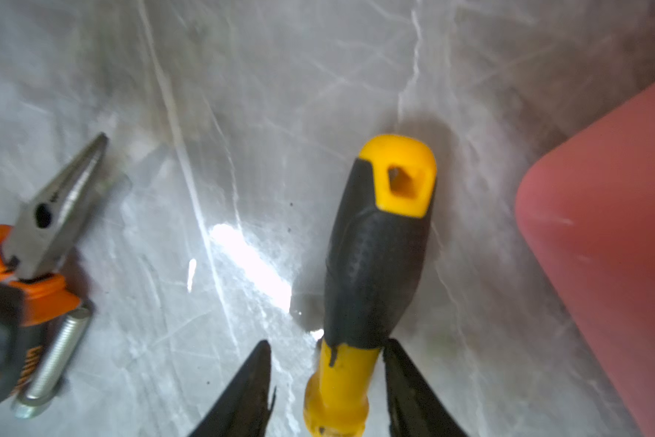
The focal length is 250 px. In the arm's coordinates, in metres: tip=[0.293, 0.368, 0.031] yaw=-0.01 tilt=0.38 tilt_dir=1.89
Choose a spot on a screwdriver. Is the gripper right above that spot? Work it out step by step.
Screwdriver: pixel (381, 226)
Going straight down, the gripper lands at: (322, 356)
Offset right in the picture ≈ 0.020 m
Offset up in the picture ≈ 0.049 m
Picture right, in the arm's axes = (cos(yaw), sin(yaw)) = (cos(-0.01), sin(-0.01)) = (1.000, -0.010)
Picture up, in the arm's axes = (-sin(yaw), cos(yaw)) = (0.010, 1.000)
Move = offset right × picture right + offset up × picture up = 0.020 × (1.000, -0.010) + 0.049 × (0.010, 1.000) = (0.020, 0.049) m
New position = tip + move = (0.293, 0.368) + (0.020, 0.049) = (0.313, 0.417) m
Length of the move = √(0.020² + 0.049²) = 0.053 m
Lined up (within 0.02 m)? 0.053 ≥ 0.02, so no
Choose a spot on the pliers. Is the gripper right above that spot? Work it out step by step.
Pliers: pixel (27, 281)
Going straight down, the gripper lands at: (322, 356)
Offset right in the picture ≈ -0.132 m
Offset up in the picture ≈ 0.021 m
Picture right, in the arm's axes = (cos(yaw), sin(yaw)) = (cos(-0.01), sin(-0.01)) = (1.000, -0.010)
Picture up, in the arm's axes = (-sin(yaw), cos(yaw)) = (0.010, 1.000)
Move = offset right × picture right + offset up × picture up = -0.132 × (1.000, -0.010) + 0.021 × (0.010, 1.000) = (-0.132, 0.022) m
New position = tip + move = (0.293, 0.368) + (-0.132, 0.022) = (0.161, 0.390) m
Length of the move = √((-0.132)² + 0.022²) = 0.134 m
Lined up (within 0.02 m)? 0.134 ≥ 0.02, so no
